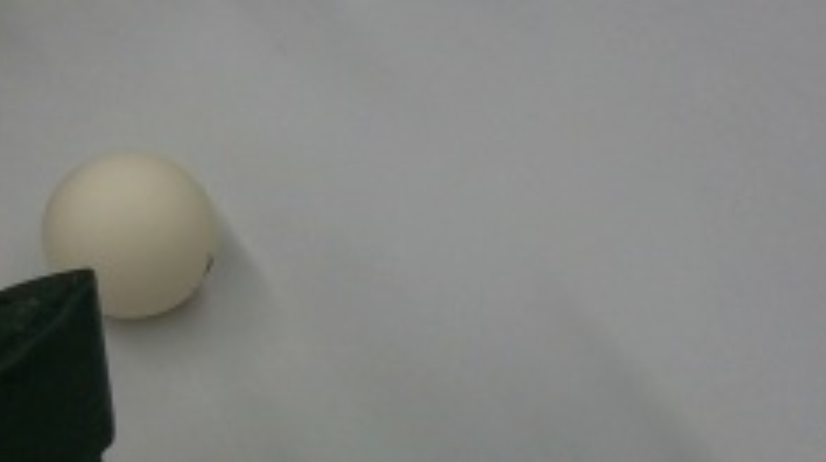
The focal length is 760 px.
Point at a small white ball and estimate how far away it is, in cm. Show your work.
Position in the image: (127, 222)
Edges: (68, 179), (199, 284)
Size in the image = √((199 - 68)² + (284 - 179)²) = 168 px
Real size ≈ 3.8 cm
Depth = focal length × real size / size in the image = 760 × 3.8 / 168 = 17.2 cm
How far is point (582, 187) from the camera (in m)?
0.239
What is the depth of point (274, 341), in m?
0.193
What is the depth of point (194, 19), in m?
0.267
